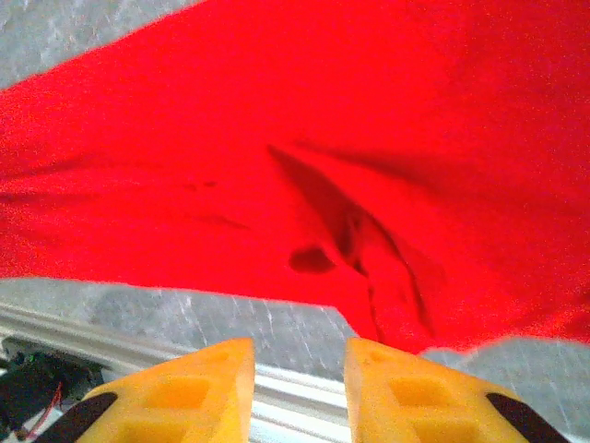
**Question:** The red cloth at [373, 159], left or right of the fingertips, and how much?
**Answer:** 3.7 centimetres right

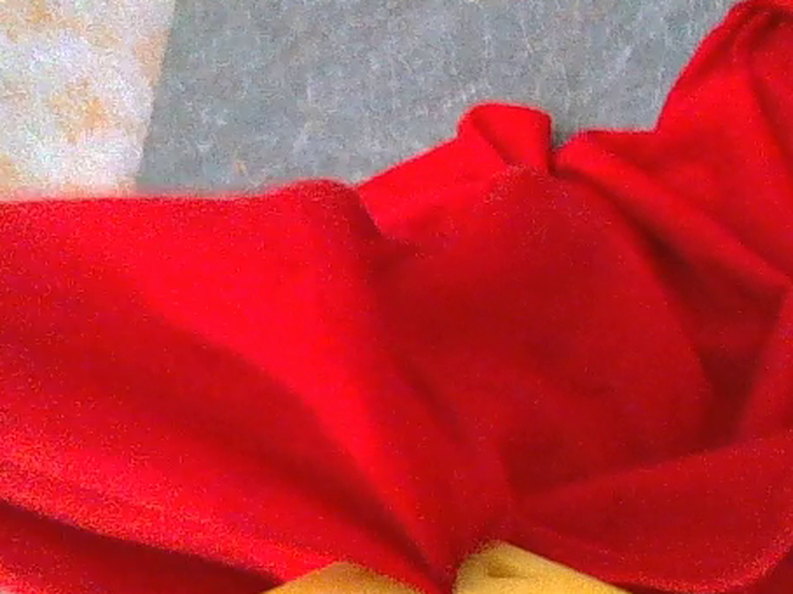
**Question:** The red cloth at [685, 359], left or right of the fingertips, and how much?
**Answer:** 6.6 centimetres right

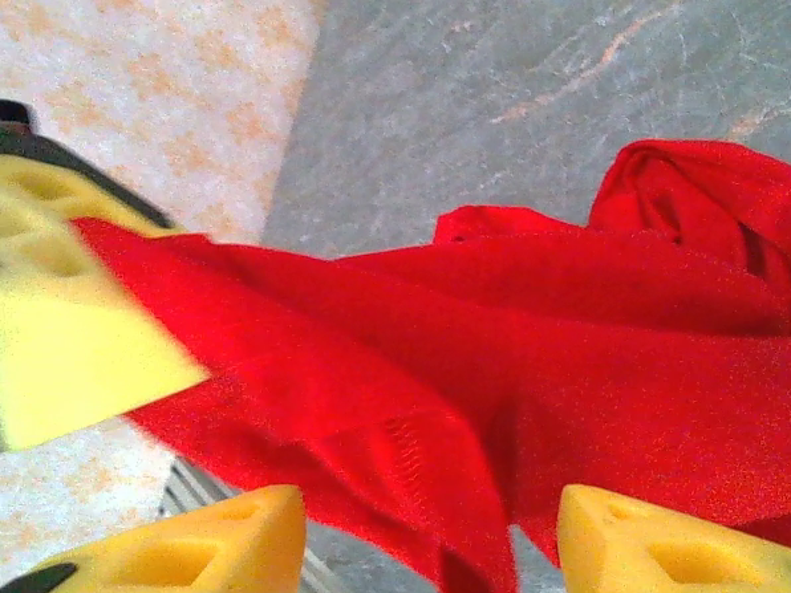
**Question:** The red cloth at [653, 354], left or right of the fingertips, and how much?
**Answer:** 5.9 centimetres right

